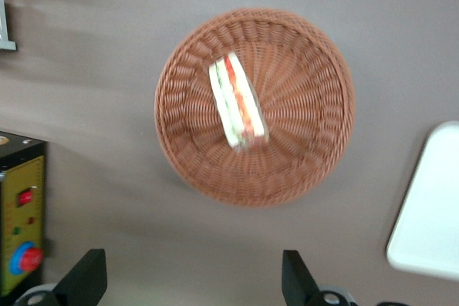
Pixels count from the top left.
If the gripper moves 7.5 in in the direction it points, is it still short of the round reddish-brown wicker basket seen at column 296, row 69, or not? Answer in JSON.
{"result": true}

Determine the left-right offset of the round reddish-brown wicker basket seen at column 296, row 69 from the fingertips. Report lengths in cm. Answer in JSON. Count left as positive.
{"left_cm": -13}

